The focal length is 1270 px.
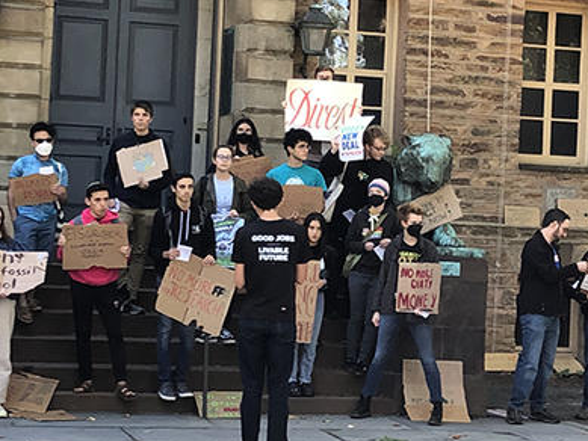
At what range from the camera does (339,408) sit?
37.0 ft

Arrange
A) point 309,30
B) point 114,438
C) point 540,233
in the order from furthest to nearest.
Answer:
point 309,30, point 540,233, point 114,438

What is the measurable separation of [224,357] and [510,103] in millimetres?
5587

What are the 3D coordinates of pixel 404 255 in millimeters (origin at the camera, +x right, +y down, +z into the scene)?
(947, 305, 10957)

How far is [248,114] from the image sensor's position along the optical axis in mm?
13753

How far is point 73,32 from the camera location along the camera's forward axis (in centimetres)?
1404

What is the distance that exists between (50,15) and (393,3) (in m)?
4.12

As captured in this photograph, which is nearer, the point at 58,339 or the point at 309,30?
the point at 58,339

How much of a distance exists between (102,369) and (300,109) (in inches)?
141

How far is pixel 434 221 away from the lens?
1189cm

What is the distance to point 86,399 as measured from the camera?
34.8 ft

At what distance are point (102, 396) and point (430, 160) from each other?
3.74m

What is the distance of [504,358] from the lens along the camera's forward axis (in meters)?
14.7

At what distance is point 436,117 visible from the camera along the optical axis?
14799mm

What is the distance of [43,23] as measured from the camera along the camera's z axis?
43.5 ft

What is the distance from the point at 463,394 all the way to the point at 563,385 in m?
3.35

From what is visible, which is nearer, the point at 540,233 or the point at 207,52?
the point at 540,233

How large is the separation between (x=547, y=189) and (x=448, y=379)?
435 centimetres

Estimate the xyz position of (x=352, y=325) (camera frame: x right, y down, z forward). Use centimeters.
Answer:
(53, 95, 1146)

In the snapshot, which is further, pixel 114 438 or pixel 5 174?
pixel 5 174

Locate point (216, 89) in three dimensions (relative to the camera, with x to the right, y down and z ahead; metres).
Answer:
(-0.86, -1.47, 14.20)

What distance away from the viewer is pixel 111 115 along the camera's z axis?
14186 mm

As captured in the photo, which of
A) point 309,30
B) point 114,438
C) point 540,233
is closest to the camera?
point 114,438
